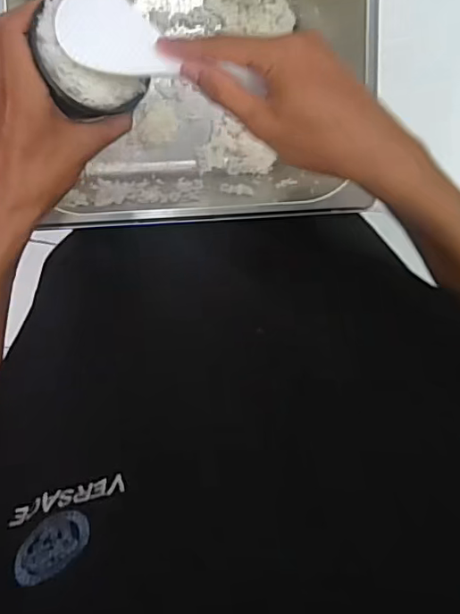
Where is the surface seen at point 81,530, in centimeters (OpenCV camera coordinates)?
(-6.2, 8.5, 24.2)

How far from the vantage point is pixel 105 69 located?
0.32m

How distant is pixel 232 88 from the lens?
1.041ft

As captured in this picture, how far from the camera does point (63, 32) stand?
0.31 metres

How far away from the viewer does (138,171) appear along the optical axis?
564 mm

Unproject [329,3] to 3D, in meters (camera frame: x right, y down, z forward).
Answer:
(0.095, -0.288, 0.488)

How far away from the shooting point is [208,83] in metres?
0.32

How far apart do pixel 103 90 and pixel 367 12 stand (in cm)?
25.7

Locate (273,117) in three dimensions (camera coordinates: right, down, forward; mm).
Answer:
(25, -114, 316)

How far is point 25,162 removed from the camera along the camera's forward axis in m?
0.32

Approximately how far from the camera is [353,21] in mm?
459

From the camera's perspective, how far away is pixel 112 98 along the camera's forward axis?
1.095 feet

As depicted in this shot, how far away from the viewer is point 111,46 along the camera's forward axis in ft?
1.06
